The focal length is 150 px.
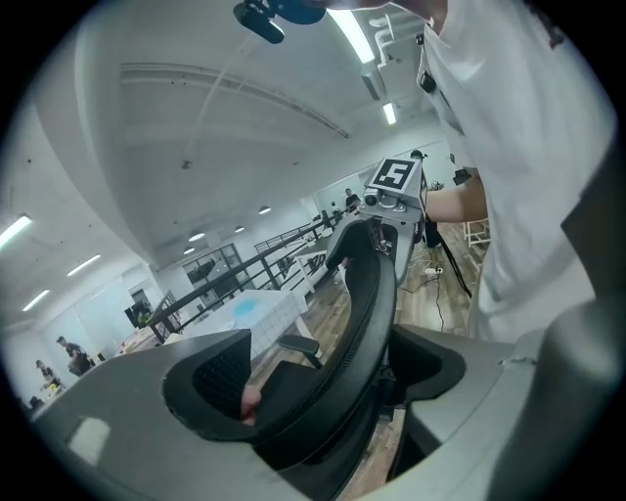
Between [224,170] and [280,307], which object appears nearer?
[280,307]

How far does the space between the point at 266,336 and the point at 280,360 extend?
2.827 ft

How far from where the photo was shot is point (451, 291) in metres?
1.244

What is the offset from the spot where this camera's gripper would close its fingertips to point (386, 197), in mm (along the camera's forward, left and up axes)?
(102, -101, 139)

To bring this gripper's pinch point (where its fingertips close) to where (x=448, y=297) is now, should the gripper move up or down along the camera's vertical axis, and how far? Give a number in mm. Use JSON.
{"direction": "down", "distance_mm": 419}

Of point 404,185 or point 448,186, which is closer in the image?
point 404,185

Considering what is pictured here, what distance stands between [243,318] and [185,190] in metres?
4.152

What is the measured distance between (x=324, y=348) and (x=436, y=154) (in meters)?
5.529

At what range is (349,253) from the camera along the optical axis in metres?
0.253

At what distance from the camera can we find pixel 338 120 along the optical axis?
10.534ft

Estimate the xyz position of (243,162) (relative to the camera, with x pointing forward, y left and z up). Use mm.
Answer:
(3542, 2080, 2503)

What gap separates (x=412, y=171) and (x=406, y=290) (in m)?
1.833

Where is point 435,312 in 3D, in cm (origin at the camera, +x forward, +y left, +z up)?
(113.0, -112.5, -57.8)

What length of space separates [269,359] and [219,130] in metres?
3.907

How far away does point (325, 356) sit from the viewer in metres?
1.229

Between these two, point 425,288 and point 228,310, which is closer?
point 228,310

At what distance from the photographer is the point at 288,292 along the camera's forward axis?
109.2cm

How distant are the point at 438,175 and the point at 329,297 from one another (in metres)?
4.744

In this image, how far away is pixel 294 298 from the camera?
43.18 inches

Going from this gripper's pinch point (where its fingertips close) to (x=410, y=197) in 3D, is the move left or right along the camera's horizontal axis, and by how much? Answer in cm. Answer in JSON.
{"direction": "right", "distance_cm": 12.1}

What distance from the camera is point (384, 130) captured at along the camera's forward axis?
370.1 cm

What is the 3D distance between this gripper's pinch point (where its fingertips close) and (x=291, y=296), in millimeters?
1028

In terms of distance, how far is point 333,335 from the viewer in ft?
4.793

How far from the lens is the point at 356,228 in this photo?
0.243m

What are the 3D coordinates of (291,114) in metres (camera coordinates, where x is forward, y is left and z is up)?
(2.626, 0.572, 3.107)

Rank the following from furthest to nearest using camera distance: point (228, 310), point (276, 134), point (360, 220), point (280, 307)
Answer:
point (276, 134), point (228, 310), point (280, 307), point (360, 220)

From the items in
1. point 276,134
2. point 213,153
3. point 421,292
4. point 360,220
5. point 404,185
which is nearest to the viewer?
point 404,185
